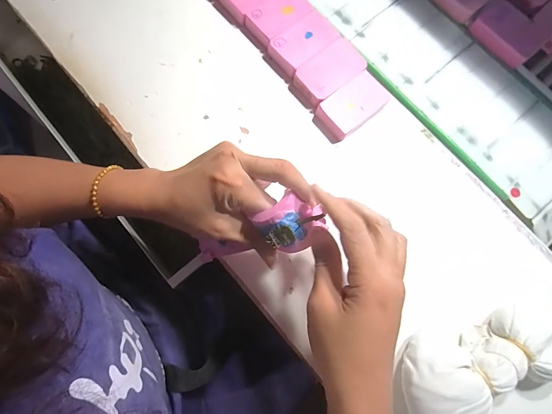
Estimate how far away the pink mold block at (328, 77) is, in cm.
35.0
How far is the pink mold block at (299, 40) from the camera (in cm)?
36.6
